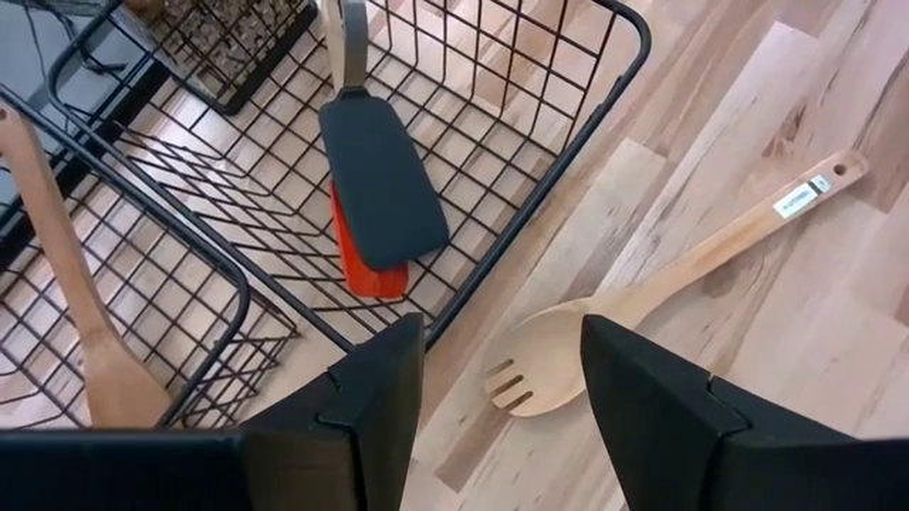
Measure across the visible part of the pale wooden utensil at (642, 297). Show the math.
True size ~ 30.6 cm
Edge pixels: (491, 396), (860, 156)
Size in pixels = sqrt((860 - 491)**2 + (396 - 156)**2) = 440 px
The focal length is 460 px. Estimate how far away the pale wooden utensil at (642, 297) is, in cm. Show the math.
Depth = focal length * true size / size in pixels = 460 * 30.6 / 440 = 32.0 cm
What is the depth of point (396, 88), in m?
0.38
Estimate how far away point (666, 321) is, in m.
0.32
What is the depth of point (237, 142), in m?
0.39
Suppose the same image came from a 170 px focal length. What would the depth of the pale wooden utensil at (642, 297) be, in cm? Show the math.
Depth = focal length * true size / size in pixels = 170 * 30.6 / 440 = 11.8 cm
